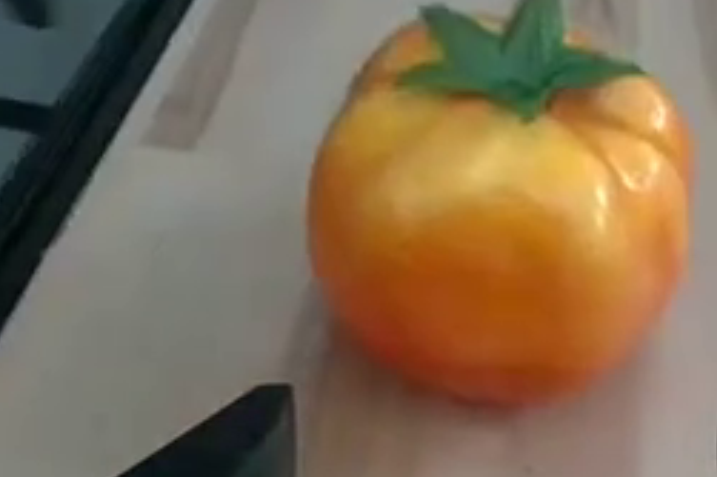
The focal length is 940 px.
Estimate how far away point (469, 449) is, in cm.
19.1
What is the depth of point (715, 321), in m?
0.218
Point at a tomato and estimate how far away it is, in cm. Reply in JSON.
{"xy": [501, 158], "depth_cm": 16.1}
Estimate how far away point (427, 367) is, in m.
0.178
